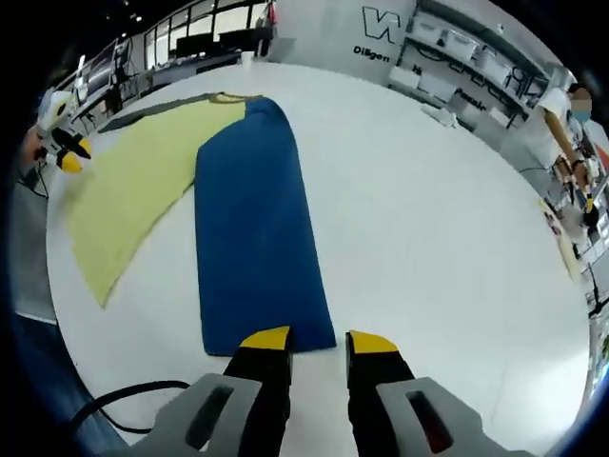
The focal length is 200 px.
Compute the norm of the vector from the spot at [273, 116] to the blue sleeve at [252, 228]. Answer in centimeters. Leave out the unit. 20.1
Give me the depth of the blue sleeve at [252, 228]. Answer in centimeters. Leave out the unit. 15.5
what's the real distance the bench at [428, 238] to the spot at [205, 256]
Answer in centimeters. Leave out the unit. 21.0
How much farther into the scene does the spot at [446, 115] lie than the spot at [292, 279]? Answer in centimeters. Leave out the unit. 35.6
